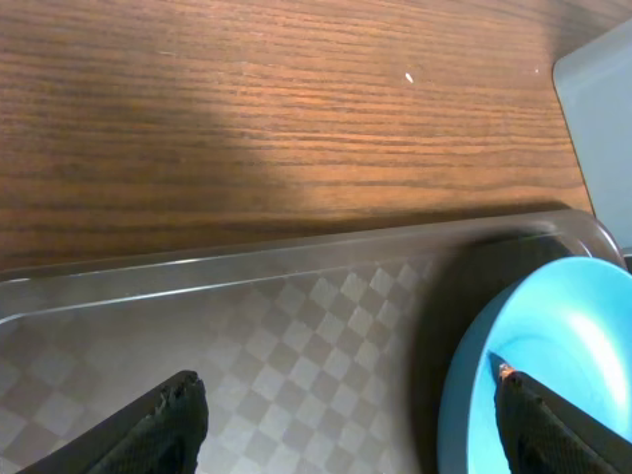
Suppose two grippers wait at opposite side edges of the image. Which one, left or right, has the shorter reach to the white-blue bowl at (577, 326)?
Options: left | right
Answer: right
Does hugging the left side of the frame give less or more clearance from the white-blue bowl at (577, 326) than hugging the right side?
Options: less | more
Answer: more
